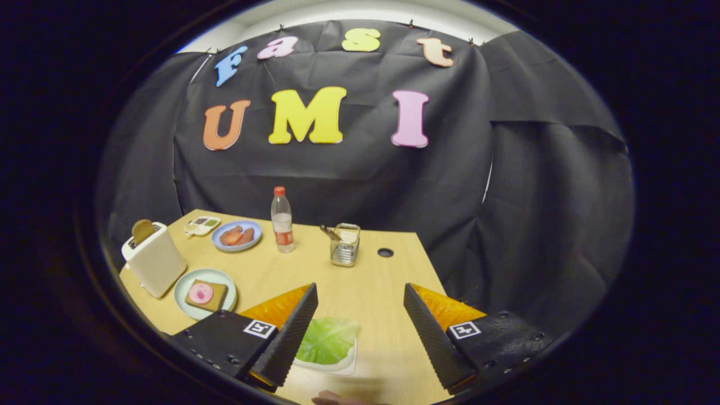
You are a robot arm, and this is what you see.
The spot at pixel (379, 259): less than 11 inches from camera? no
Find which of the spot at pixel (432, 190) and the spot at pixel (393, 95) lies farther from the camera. the spot at pixel (432, 190)
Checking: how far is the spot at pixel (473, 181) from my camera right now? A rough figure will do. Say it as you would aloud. twenty-nine inches
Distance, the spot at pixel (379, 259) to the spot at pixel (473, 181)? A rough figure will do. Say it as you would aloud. twenty-four inches
